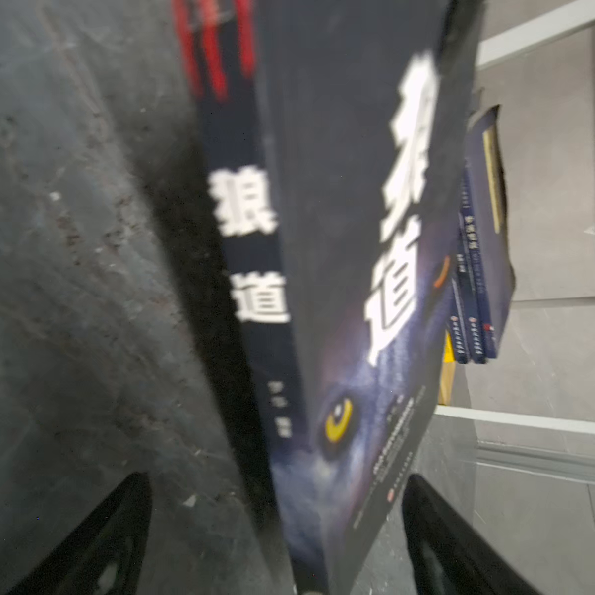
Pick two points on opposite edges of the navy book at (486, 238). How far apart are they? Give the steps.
Real span ~ 18.1 cm
Endpoints: (476, 121), (497, 352)
Span in the image = sqrt((497 - 476)**2 + (352 - 121)**2) = 232 px
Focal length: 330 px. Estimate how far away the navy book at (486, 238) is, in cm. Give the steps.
Distance from the camera = focal length * real span / span in the image = 330 * 18.1 / 232 = 25.7 cm
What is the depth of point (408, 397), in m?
0.160
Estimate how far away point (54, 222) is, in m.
0.098
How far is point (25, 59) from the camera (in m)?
0.095
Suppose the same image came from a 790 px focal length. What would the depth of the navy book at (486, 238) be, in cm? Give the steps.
Distance from the camera = focal length * real span / span in the image = 790 * 18.1 / 232 = 61.6 cm
